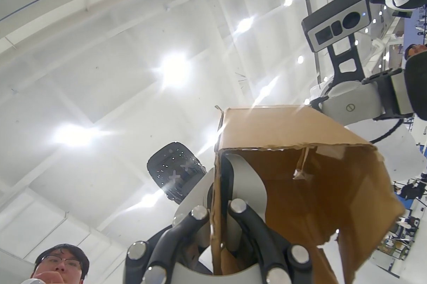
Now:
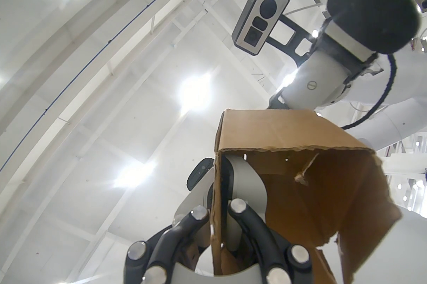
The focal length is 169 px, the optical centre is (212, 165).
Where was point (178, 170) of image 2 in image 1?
[132, 142]
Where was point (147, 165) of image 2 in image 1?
[96, 126]
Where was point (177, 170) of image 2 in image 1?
[131, 142]
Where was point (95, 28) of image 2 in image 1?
out of view
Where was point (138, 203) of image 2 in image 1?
[74, 165]
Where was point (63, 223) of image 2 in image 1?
out of view
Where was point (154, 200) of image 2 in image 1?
[95, 166]
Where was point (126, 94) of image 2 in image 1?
[95, 37]
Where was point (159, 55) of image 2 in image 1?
[148, 10]
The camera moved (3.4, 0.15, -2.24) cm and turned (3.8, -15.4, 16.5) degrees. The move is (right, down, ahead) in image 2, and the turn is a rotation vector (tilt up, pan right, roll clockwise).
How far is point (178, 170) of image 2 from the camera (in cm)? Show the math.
Match in image 1: (132, 142)
Lens distortion: small
With the camera's turn undone = (132, 142) rotated by (-3.8, 15.4, -16.5) degrees = (181, 170)
Shift in x = 181 − 178 = 3 px, too small to triangulate
Depth ≈ 380.9 cm
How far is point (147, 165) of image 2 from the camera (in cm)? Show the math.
Match in image 1: (96, 126)
Lens distortion: too large to triangulate
Depth ≈ 367.3 cm
